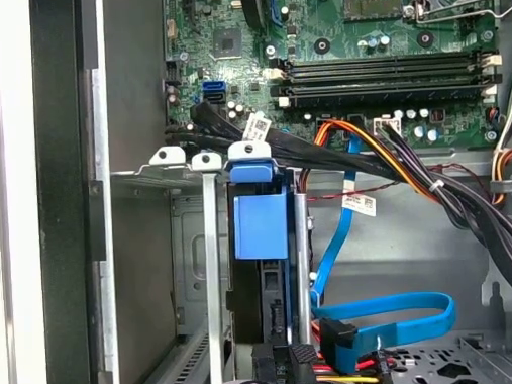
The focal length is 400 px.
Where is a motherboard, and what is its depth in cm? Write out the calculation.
Location: (302, 41)
Edges: (166, 55), (496, 55)
Apparent size = 496 - 166 = 330 px
Real size ~ 23.8 cm
Distance = focal length * real size / apparent size = 400 * 23.8 / 330 = 28.8 cm
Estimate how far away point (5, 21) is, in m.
0.343
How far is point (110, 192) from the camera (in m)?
0.161
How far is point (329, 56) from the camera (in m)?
0.299
